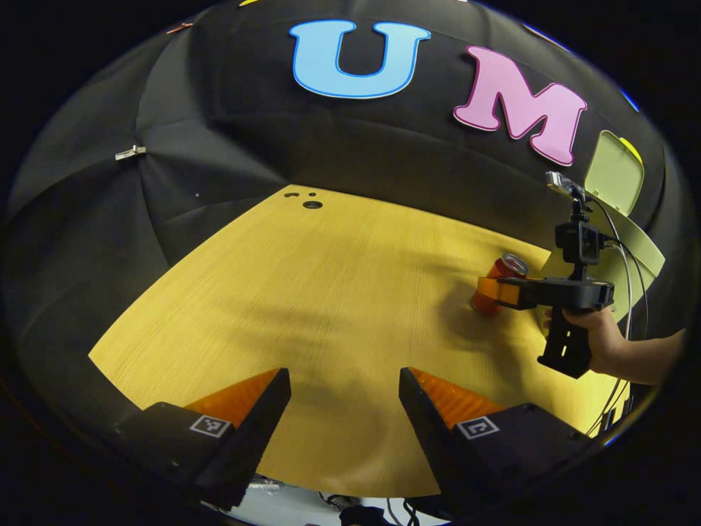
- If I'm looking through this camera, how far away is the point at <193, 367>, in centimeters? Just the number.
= 21.4
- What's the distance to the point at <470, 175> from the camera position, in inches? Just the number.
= 20.1
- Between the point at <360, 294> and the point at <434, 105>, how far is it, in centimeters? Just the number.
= 50.6
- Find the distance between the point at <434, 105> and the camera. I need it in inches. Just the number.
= 15.8
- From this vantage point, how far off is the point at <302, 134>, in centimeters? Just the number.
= 52.2
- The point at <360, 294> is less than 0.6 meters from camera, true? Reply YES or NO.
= YES
